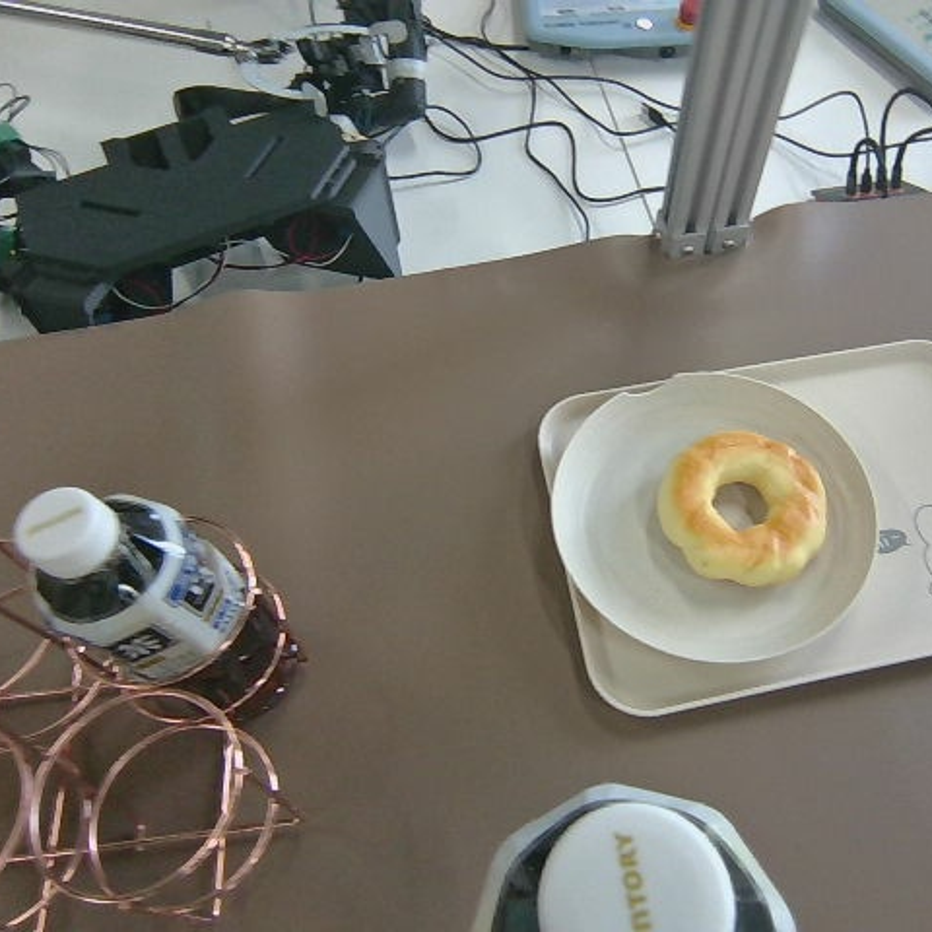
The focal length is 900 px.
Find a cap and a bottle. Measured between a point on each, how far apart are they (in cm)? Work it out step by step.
Cap: at (66, 532), depth ≈ 32.2 cm
Bottle: at (131, 583), depth ≈ 34.6 cm
Difference in the image plane ≈ 2.4 cm
Depth difference = 34.6 - 32.2 = 2.4 cm
Distance = sqrt(difference in the image plane^2 + depth difference^2) = sqrt(2.4^2 + 2.4^2) = 3.4 cm
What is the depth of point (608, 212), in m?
0.855
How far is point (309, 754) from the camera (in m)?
0.494
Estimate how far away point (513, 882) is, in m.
0.151
